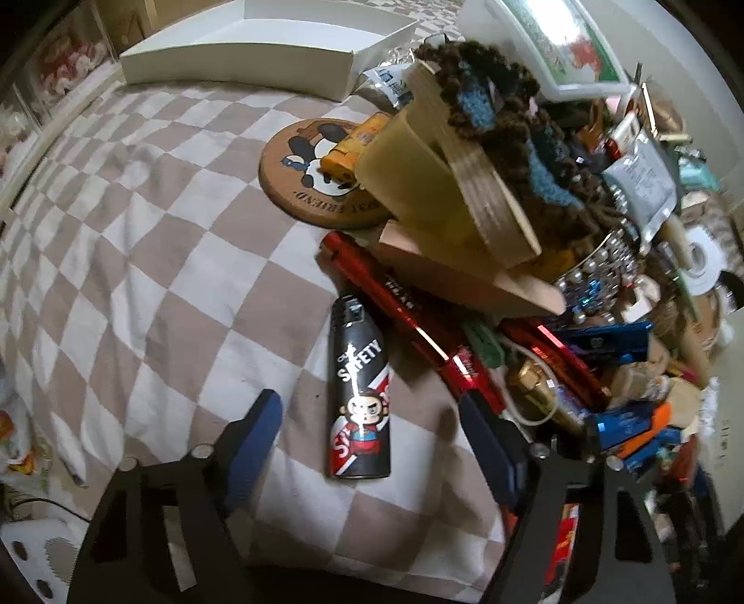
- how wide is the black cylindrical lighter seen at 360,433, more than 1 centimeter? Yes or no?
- Yes.
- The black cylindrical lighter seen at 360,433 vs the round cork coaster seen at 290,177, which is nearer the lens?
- The black cylindrical lighter.
